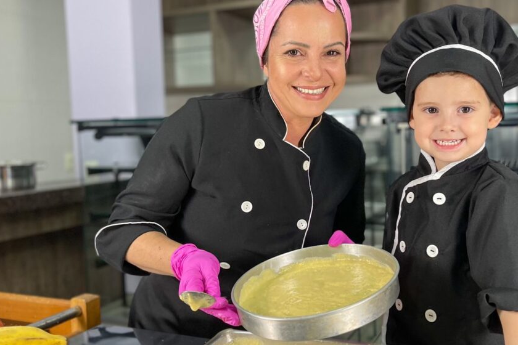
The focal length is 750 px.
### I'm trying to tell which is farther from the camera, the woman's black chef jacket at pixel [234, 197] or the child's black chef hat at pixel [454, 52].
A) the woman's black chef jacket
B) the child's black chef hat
A) the woman's black chef jacket

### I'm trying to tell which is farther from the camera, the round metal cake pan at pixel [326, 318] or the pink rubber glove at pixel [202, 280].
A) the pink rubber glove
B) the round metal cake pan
A) the pink rubber glove

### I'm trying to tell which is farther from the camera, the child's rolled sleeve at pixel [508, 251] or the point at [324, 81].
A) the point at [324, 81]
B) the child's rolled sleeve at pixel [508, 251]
A) the point at [324, 81]

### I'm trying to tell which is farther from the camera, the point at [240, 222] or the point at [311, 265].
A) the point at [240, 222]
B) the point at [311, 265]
A) the point at [240, 222]

